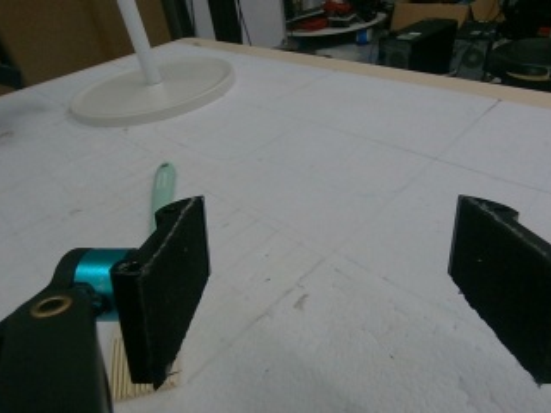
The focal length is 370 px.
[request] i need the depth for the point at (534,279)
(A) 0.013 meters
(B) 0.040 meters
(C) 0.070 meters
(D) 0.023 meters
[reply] (C)
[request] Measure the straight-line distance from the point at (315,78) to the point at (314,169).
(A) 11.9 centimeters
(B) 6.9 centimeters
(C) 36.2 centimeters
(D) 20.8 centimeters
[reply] (D)
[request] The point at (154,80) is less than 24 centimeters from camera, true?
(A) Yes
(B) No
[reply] (B)
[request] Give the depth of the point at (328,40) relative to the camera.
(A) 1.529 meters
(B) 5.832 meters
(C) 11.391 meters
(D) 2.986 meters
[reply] (D)
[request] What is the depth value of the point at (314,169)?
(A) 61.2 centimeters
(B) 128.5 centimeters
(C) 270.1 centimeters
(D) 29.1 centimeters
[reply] (D)
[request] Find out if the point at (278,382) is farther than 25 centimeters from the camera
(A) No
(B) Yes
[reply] (A)
